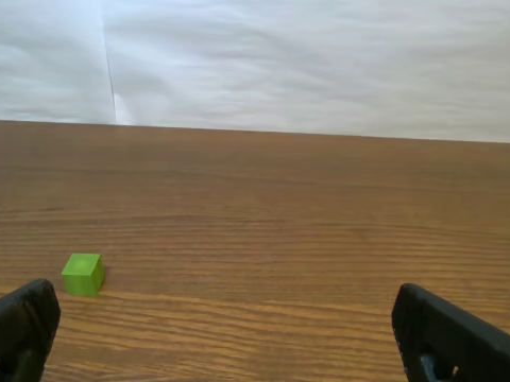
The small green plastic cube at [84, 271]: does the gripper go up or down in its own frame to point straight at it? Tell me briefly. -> Move down.
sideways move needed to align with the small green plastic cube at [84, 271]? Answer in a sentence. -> Centering the tool tip on the small green plastic cube at [84, 271] calls for a sideways translation of 124 mm left.
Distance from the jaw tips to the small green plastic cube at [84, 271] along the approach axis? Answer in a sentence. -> The gripper's remaining advance to be level with the small green plastic cube at [84, 271] is 157 mm.
